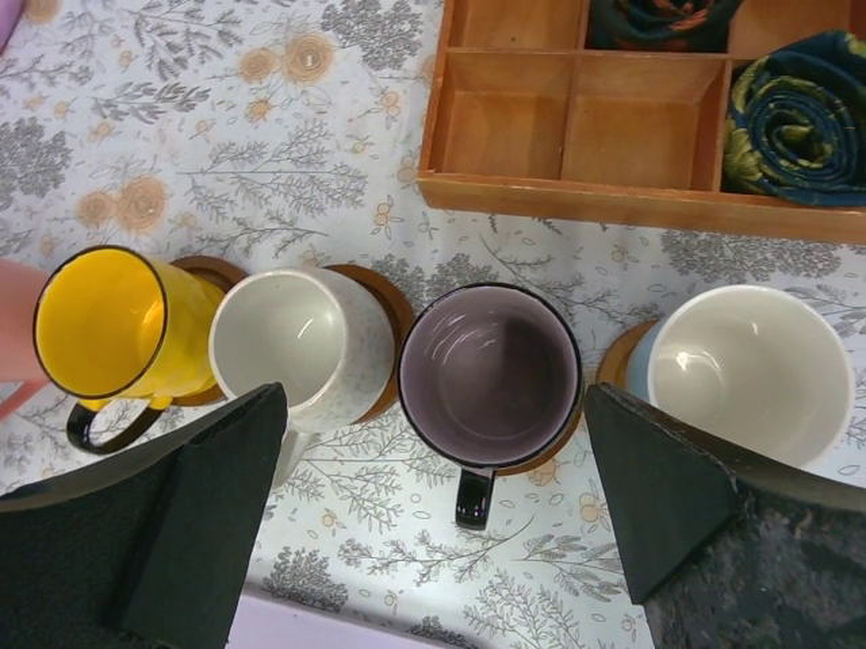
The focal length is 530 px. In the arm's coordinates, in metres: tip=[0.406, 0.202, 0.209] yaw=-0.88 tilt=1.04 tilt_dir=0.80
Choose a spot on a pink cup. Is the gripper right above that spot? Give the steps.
Pink cup: pixel (22, 283)
Spot straight below the gripper: (492, 408)
Error right in the picture ≈ -0.312 m
Error up in the picture ≈ 0.084 m
Picture right, in the arm's axes = (cos(yaw), sin(yaw)) = (cos(-0.88), sin(-0.88)) = (0.637, -0.771)
Picture up, in the arm's axes = (-sin(yaw), cos(yaw)) = (0.771, 0.637)
Move = error right × picture right + error up × picture up = -0.312 × (0.637, -0.771) + 0.084 × (0.771, 0.637) = (-0.134, 0.294) m
New position = tip + move = (0.406, 0.202) + (-0.134, 0.294) = (0.272, 0.496) m
Distance to move = √((-0.134)² + 0.294²) = 0.323 m
Lined up (within 0.02 m)? 0.323 ≥ 0.02, so no
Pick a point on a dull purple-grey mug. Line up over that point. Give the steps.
Dull purple-grey mug: pixel (489, 377)
Spot straight below the gripper: (492, 408)
Error right in the picture ≈ -0.001 m
Error up in the picture ≈ 0.019 m
Picture right, in the arm's axes = (cos(yaw), sin(yaw)) = (cos(-0.88), sin(-0.88)) = (0.637, -0.771)
Picture up, in the arm's axes = (-sin(yaw), cos(yaw)) = (0.771, 0.637)
Move = error right × picture right + error up × picture up = -0.001 × (0.637, -0.771) + 0.019 × (0.771, 0.637) = (0.014, 0.013) m
New position = tip + move = (0.406, 0.202) + (0.014, 0.013) = (0.420, 0.215) m
Distance to move = √(0.014² + 0.013²) = 0.019 m
Lined up to begin with (within 0.02 m)? 0.019 < 0.02, so yes
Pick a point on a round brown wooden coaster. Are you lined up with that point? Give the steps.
Round brown wooden coaster: pixel (398, 310)
Spot straight below the gripper: (492, 408)
Error right in the picture ≈ -0.061 m
Error up in the picture ≈ 0.065 m
Picture right, in the arm's axes = (cos(yaw), sin(yaw)) = (cos(-0.88), sin(-0.88)) = (0.637, -0.771)
Picture up, in the arm's axes = (-sin(yaw), cos(yaw)) = (0.771, 0.637)
Move = error right × picture right + error up × picture up = -0.061 × (0.637, -0.771) + 0.065 × (0.771, 0.637) = (0.011, 0.088) m
New position = tip + move = (0.406, 0.202) + (0.011, 0.088) = (0.417, 0.290) m
Distance to move = √(0.011² + 0.088²) = 0.089 m
Lined up (within 0.02 m)? 0.089 ≥ 0.02, so no
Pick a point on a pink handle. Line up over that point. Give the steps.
Pink handle: pixel (29, 388)
Spot straight below the gripper: (492, 408)
Error right in the picture ≈ -0.338 m
Error up in the picture ≈ 0.015 m
Picture right, in the arm's axes = (cos(yaw), sin(yaw)) = (cos(-0.88), sin(-0.88)) = (0.637, -0.771)
Picture up, in the arm's axes = (-sin(yaw), cos(yaw)) = (0.771, 0.637)
Move = error right × picture right + error up × picture up = -0.338 × (0.637, -0.771) + 0.015 × (0.771, 0.637) = (-0.204, 0.270) m
New position = tip + move = (0.406, 0.202) + (-0.204, 0.270) = (0.202, 0.472) m
Distance to move = √((-0.204)² + 0.270²) = 0.338 m
Lined up to begin with (within 0.02 m)? 0.338 ≥ 0.02, so no
